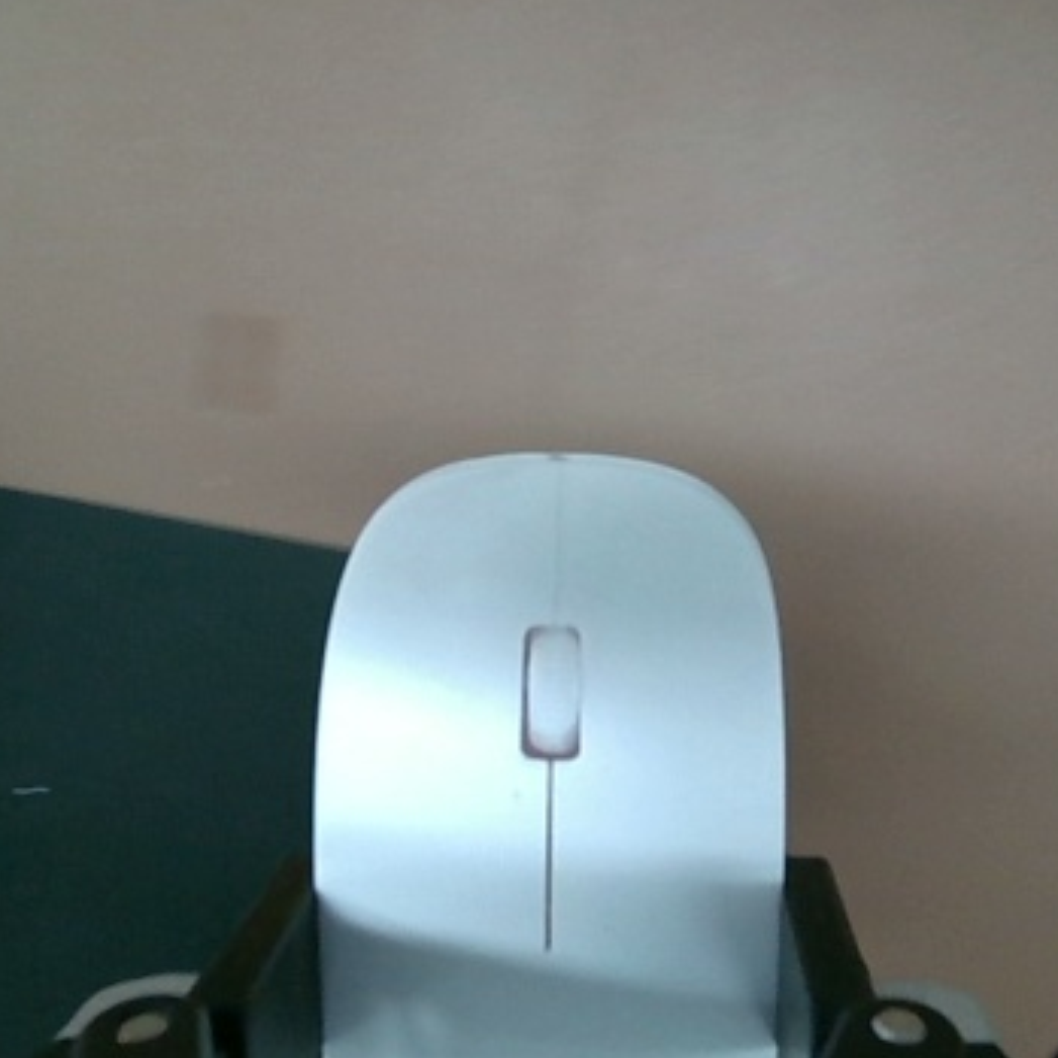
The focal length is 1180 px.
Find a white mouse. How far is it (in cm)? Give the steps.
Position in the image: (550, 792)
Edges: (316, 820), (783, 820)
Size in the image = 783 − 316 = 467 px
Real size ≈ 5.9 cm
Depth = focal length × real size ÷ size in the image = 1180 × 5.9 ÷ 467 = 14.9 cm
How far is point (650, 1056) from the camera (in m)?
0.15
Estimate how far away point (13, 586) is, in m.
0.37
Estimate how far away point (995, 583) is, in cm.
34.8
